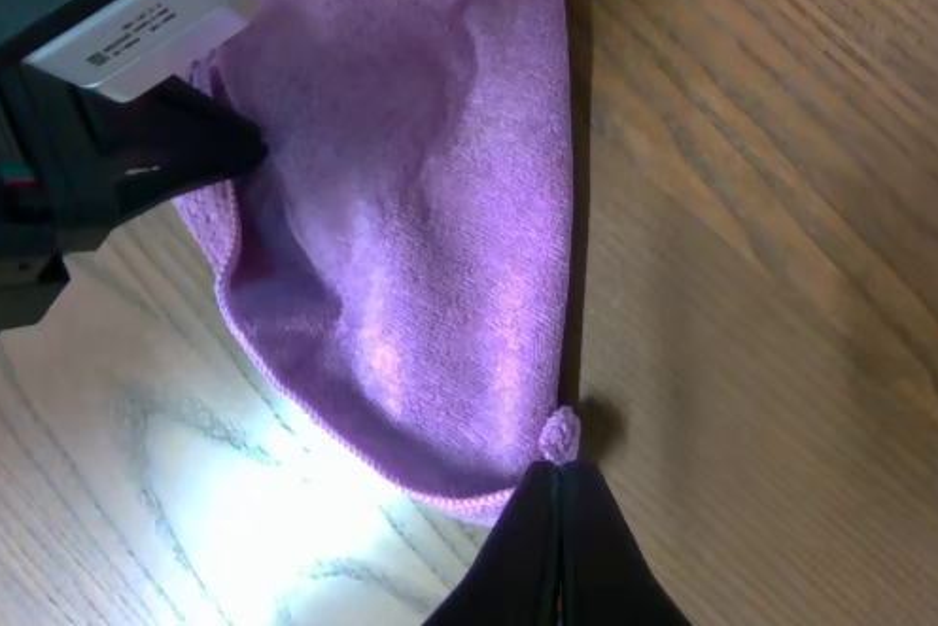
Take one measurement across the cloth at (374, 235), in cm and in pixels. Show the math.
Real size ≈ 14.8 cm
Edge pixels: (195, 235), (572, 235)
Size in the image = 572 - 195 = 377 px
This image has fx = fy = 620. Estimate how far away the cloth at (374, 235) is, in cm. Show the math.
Depth = focal length × real size / size in the image = 620 × 14.8 / 377 = 24.3 cm
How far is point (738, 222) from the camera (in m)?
0.238
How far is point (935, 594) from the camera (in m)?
0.226
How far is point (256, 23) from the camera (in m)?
0.234
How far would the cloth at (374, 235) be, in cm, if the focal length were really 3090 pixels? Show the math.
Depth = focal length × real size / size in the image = 3090 × 14.8 / 377 = 121.3 cm
